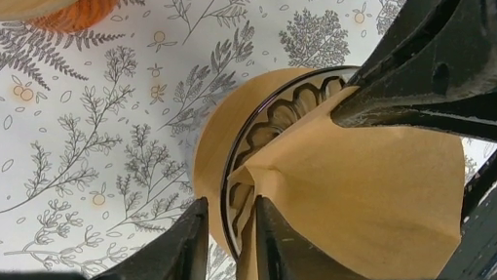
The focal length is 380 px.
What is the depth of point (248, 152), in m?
0.17
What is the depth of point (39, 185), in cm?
28.8
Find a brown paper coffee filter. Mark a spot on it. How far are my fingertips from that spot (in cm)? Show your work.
Where the fingertips would meet: pixel (231, 205), depth ≈ 14.9 cm
Brown paper coffee filter: pixel (372, 195), depth ≈ 19.1 cm
Ahead = object depth - fingertip depth = 19.1 - 14.9 = 4.2 cm
Right of the fingertips ≈ 7.0 cm
Down from the fingertips ≈ 0.1 cm
Distance = √(ahead² + right² + down²) = √(4.2² + 7.0² + 0.1²) = 8.2 cm
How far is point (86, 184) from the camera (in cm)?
29.6
